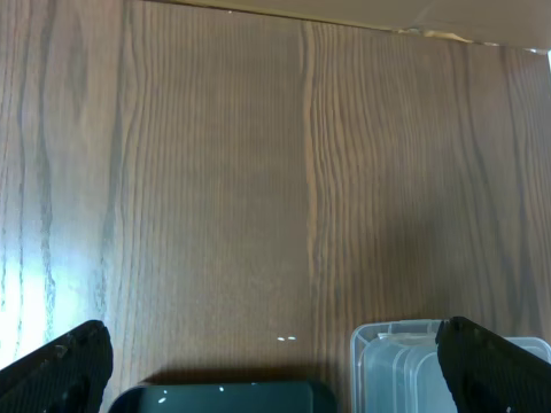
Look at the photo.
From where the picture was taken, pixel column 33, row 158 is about 13.4 in away.
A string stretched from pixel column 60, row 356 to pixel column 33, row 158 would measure 13.0 in.
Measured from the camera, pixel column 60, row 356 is 2.9 in away.
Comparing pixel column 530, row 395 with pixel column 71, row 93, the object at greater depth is pixel column 71, row 93.
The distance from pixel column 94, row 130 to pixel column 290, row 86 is 8.2 in.
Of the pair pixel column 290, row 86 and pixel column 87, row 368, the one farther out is pixel column 290, row 86.
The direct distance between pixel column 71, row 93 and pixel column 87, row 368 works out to 13.7 in.
